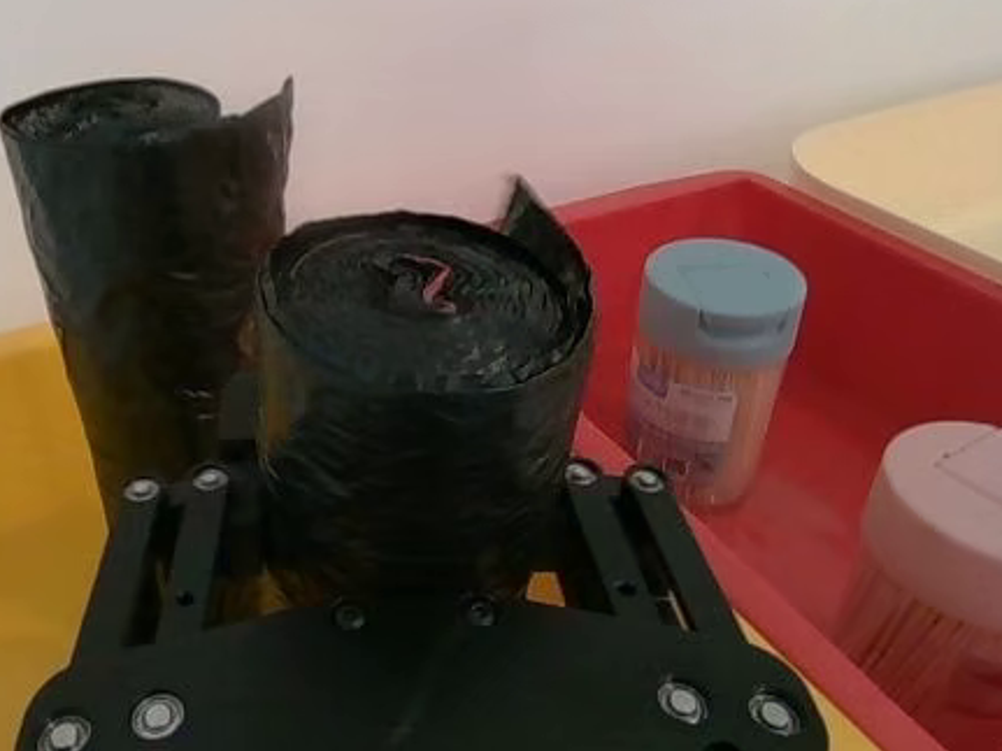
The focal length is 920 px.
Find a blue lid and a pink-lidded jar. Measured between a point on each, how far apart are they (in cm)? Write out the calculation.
Blue lid: at (721, 298), depth ≈ 28.4 cm
Pink-lidded jar: at (991, 563), depth ≈ 19.2 cm
Gap across the image ≈ 6.3 cm
Depth gap = 28.4 − 19.2 = 9.2 cm
Straight-line distance = √(gap across the image² + depth gap²) = √(6.3² + 9.2²) = 11.2 cm
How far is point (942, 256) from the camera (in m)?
0.327
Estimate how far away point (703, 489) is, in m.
0.313
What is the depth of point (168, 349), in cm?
20.7
